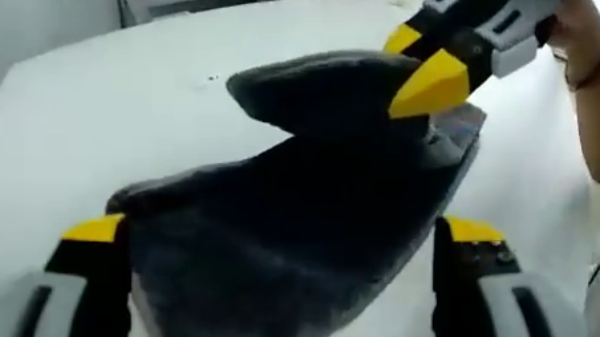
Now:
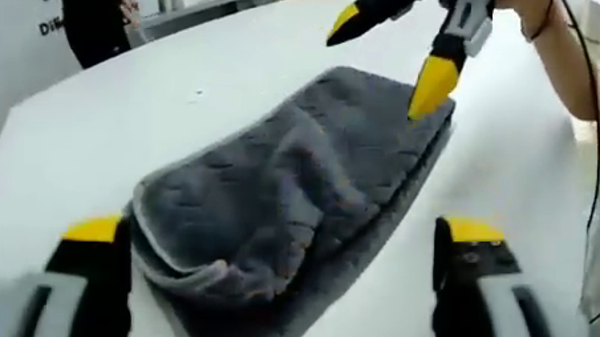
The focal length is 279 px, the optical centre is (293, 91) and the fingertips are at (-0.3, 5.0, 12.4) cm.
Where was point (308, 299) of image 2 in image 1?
[306, 330]
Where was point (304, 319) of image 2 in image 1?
out of view
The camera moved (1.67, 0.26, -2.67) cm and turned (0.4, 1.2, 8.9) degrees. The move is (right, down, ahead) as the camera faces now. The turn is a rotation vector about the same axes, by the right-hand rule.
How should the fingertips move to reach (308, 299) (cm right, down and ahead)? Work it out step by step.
In image 1: (306, 330)
Lens distortion: too large to triangulate
Depth: about 14.2 cm
Right of the camera: about 1.0 cm
Down from the camera: about 13.3 cm
Offset = (right, down, depth) - fingertips = (1.0, 13.3, 14.2) - (-0.3, 5.0, 12.4) = (1.3, 8.3, 1.8) cm
If I closed now, would that point be between the fingertips? no
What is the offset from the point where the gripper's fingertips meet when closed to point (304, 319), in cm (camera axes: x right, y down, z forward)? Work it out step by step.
In image 1: out of view, so can't triangulate
Depth: about 13.7 cm
Right of the camera: about 0.7 cm
Down from the camera: about 14.8 cm
Offset = (right, down, depth) - fingertips = (0.7, 14.8, 13.7) - (-0.3, 5.0, 12.4) = (1.0, 9.8, 1.3) cm
If I closed now, would that point be between the fingertips? no
